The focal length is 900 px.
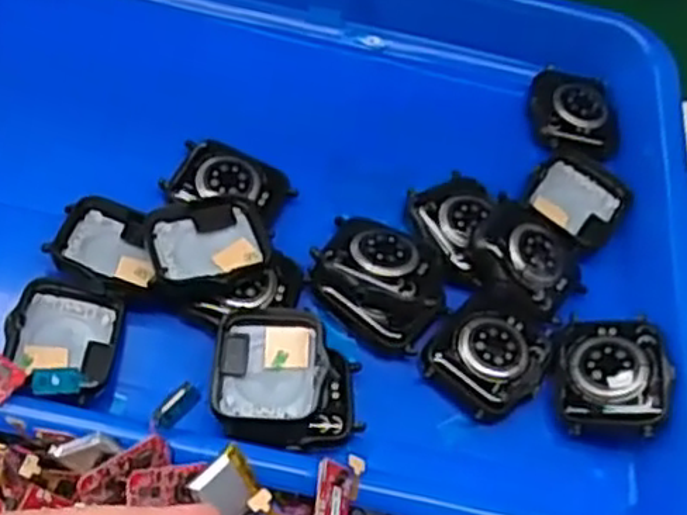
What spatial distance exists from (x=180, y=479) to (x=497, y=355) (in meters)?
0.126

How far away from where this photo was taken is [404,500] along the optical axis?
299 mm

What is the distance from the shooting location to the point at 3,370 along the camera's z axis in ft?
0.874

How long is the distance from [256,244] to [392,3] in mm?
152

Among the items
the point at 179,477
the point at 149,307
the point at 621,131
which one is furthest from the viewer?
the point at 621,131

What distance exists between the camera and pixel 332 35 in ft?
1.369

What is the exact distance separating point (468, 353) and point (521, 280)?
0.115 ft

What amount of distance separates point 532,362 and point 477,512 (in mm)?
60

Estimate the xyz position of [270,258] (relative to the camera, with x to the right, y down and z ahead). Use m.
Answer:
(-0.026, 0.000, 0.322)

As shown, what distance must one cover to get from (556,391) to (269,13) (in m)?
0.208

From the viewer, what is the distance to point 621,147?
407 mm

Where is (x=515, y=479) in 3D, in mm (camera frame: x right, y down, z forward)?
(57, 75, 314)

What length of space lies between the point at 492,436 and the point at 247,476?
9.9cm

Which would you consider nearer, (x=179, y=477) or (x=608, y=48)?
(x=179, y=477)

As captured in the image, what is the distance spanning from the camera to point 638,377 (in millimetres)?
325

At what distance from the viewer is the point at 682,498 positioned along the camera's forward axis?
0.305 metres

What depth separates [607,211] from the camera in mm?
385

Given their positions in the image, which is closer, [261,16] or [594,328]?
[594,328]

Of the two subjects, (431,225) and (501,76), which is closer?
(431,225)

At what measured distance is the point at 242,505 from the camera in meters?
0.260

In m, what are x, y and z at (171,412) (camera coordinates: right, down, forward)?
(-0.052, 0.047, 0.264)

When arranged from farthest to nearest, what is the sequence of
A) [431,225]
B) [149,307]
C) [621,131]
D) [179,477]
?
[621,131] > [431,225] > [149,307] > [179,477]

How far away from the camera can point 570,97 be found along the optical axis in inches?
15.99
